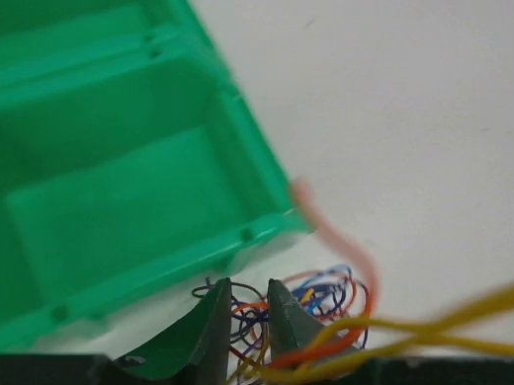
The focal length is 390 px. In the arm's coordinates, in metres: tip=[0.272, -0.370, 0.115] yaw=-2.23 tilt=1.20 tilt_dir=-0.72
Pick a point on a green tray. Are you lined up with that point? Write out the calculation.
Green tray: at (106, 167)
Going straight down, the gripper lands at: (227, 319)
Error right in the image ≈ -0.085 m
Error up in the image ≈ 0.100 m
Image right, in the arm's axes = (cos(yaw), sin(yaw)) = (cos(-2.23), sin(-2.23)) = (-0.612, -0.790)
Image up, in the arm's axes = (-sin(yaw), cos(yaw)) = (0.790, -0.612)
Move = error right × image right + error up × image up = -0.085 × (-0.612, -0.790) + 0.100 × (0.790, -0.612) = (0.131, 0.006) m
New position = tip + move = (0.272, -0.370) + (0.131, 0.006) = (0.403, -0.364) m
Length of the move = √(0.131² + 0.006²) = 0.131 m
Lined up (within 0.02 m)? 0.131 ≥ 0.02, so no
